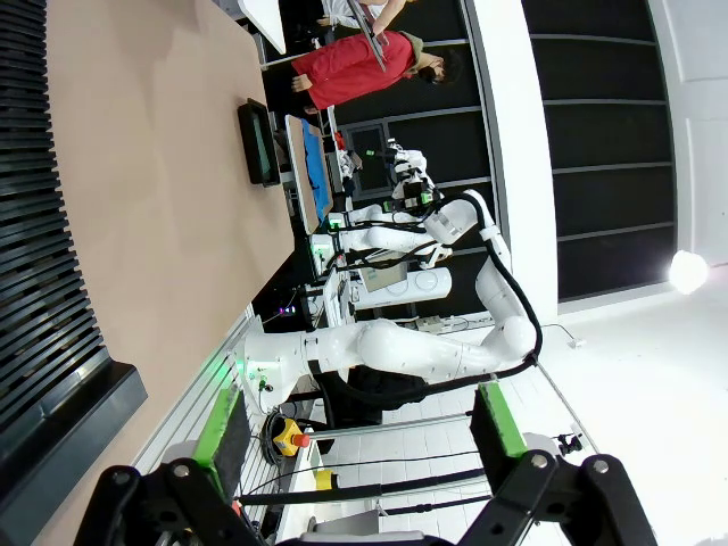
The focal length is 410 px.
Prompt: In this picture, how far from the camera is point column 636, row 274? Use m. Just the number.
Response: 5.130

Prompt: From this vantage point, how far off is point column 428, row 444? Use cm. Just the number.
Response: 361.6

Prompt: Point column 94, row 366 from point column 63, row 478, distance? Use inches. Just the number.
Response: 3.9

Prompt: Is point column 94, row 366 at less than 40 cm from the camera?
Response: Yes

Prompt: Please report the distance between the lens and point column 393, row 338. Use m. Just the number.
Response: 0.938

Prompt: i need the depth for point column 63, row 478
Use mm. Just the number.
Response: 176

